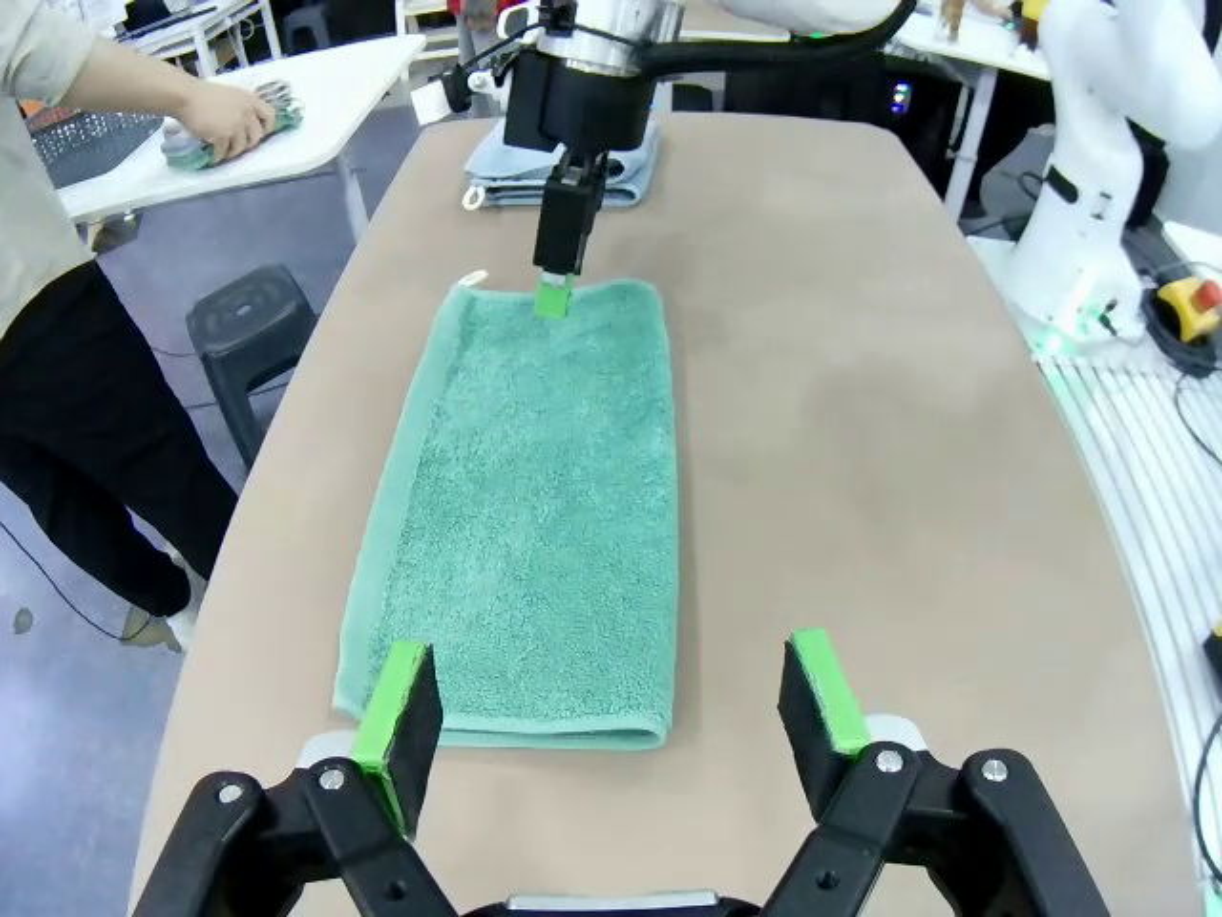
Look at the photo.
Tell me if the green towel at <520, 549> is wider than 40cm.
Answer:
no
I'm trying to tell which is farther from the camera, the black stool at <249, 329> or the green towel at <520, 549>. Tell me briefly.
Answer:
The black stool, by depth.
